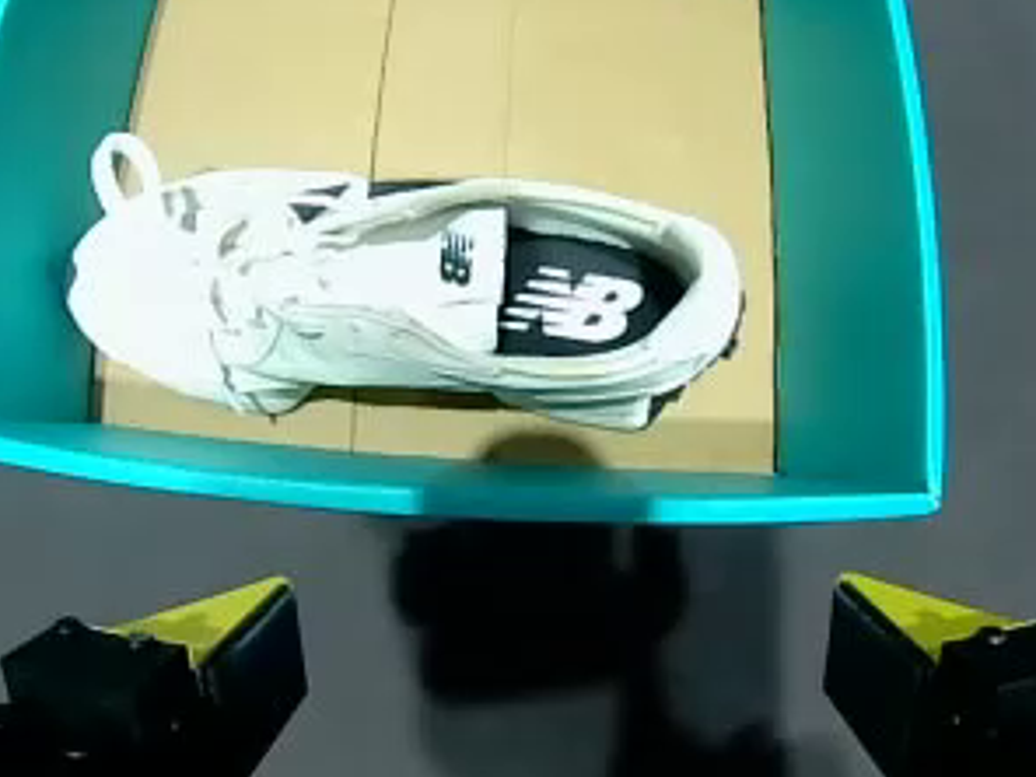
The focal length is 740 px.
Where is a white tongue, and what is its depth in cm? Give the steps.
Position in the image: (446, 274)
Edges: (337, 280), (502, 280)
Size in the image = 502 - 337 = 165 px
Physical size ~ 5.9 cm
Depth = focal length * physical size / size in the image = 740 * 5.9 / 165 = 26.5 cm
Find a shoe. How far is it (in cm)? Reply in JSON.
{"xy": [250, 288], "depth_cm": 25.9}
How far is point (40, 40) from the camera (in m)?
0.246
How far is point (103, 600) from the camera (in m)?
0.314
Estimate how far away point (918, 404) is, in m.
0.241
